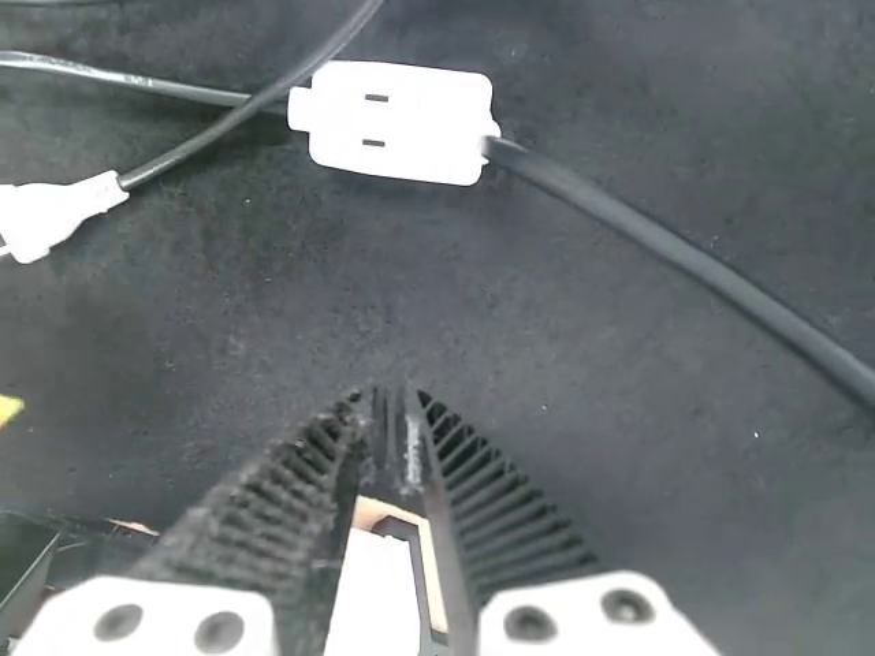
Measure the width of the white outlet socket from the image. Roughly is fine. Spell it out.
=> Thirty millimetres
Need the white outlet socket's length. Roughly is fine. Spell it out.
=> Sixty-one millimetres
